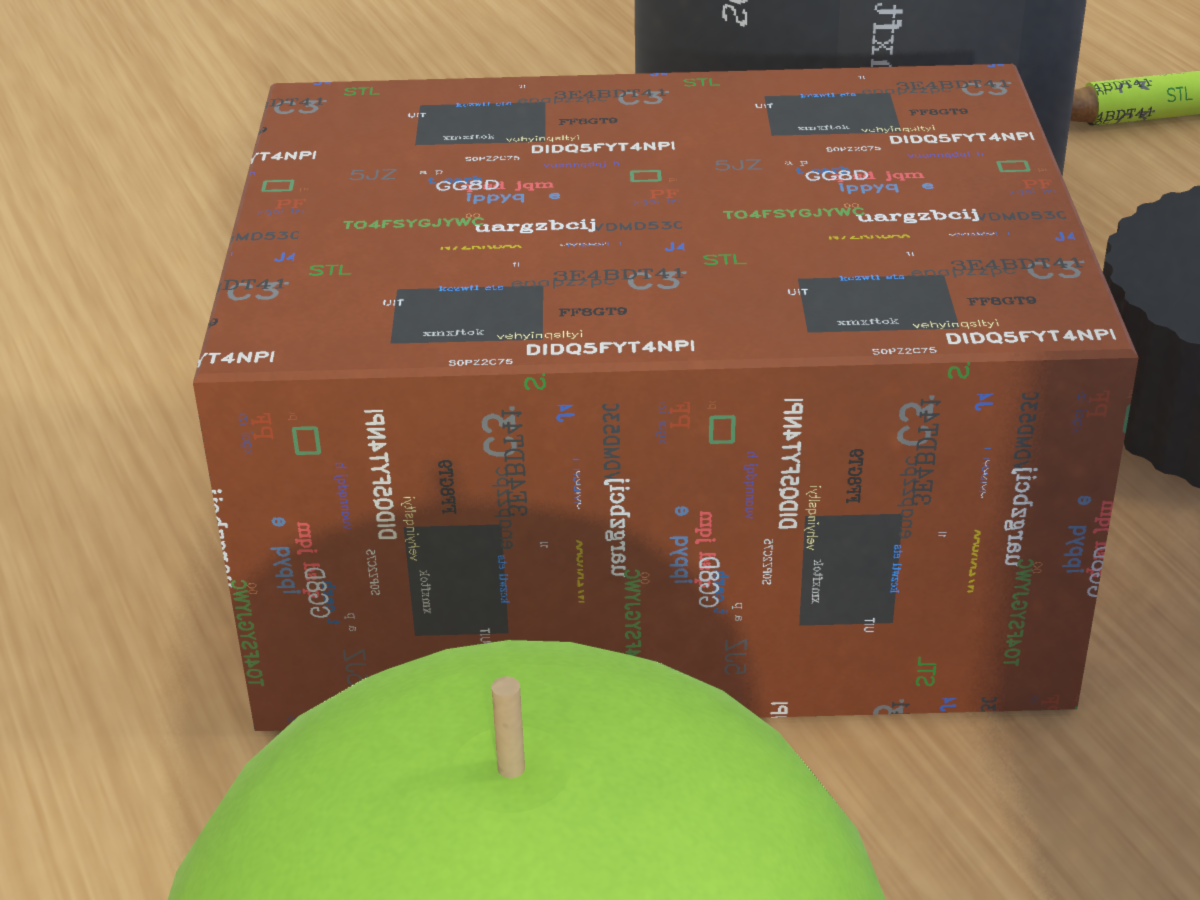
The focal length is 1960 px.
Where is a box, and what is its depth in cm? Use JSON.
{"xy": [667, 386], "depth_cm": 24.4}
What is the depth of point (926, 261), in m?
0.260
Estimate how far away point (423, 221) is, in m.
0.271
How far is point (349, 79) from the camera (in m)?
0.446
